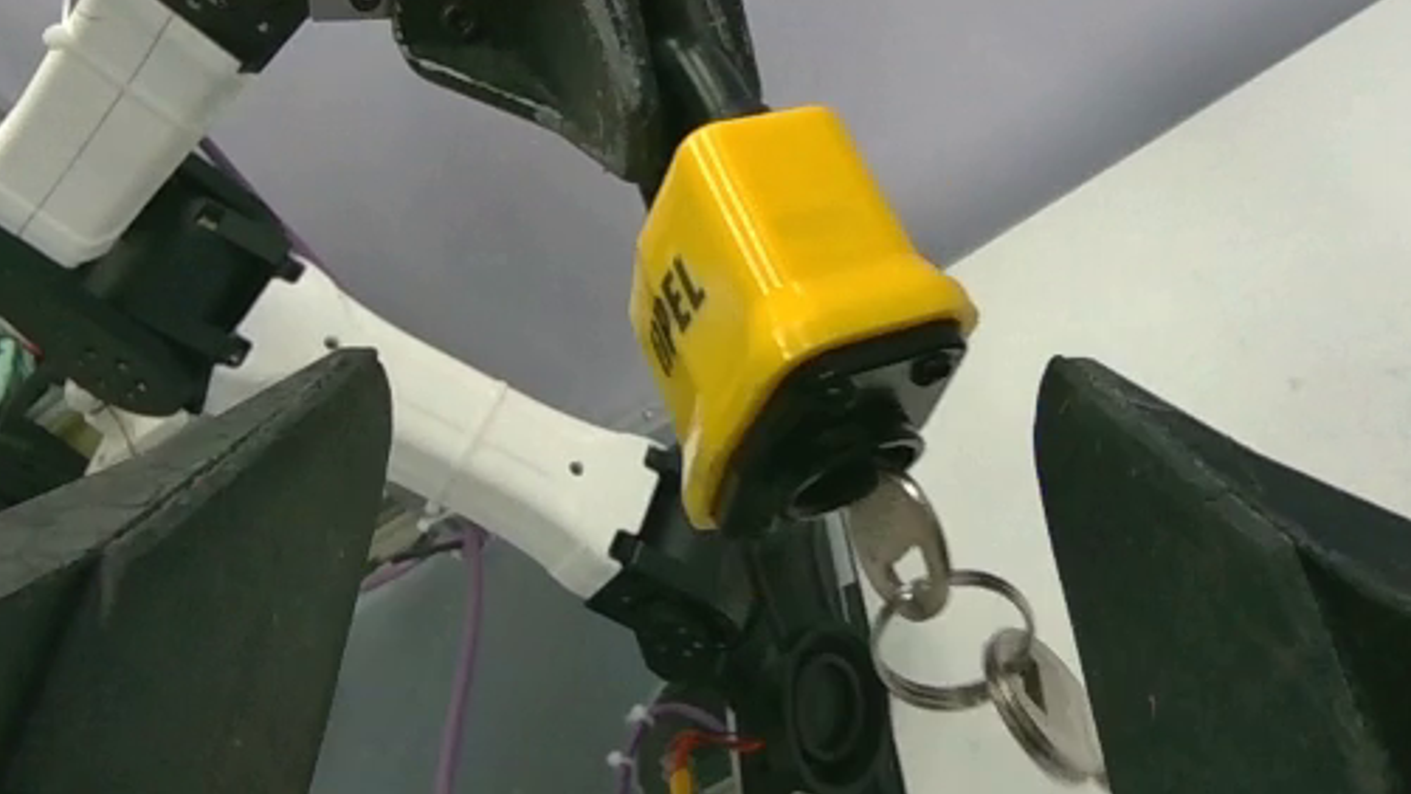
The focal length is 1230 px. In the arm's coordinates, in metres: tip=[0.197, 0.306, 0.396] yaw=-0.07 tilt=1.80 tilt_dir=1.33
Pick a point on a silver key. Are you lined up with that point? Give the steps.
Silver key: at (897, 527)
Where the gripper would land if lowered vertically: (710, 378)
Offset right in the image ≈ 0.012 m
Offset up in the image ≈ -0.015 m
Image right, in the arm's axes = (cos(yaw), sin(yaw)) = (cos(-0.07), sin(-0.07)) = (0.998, -0.070)
Image up, in the arm's axes = (-sin(yaw), cos(yaw)) = (0.070, 0.998)
Move = offset right · image right + offset up · image up = 0.012 · (0.998, -0.070) + (-0.015) · (0.070, 0.998) = (0.011, -0.016) m
New position = tip + move = (0.197, 0.306) + (0.011, -0.016) = (0.208, 0.290) m
Length of the move = √(0.011² + (-0.016)²) = 0.019 m
Lined up (within 0.02 m)? 0.019 < 0.02, so yes
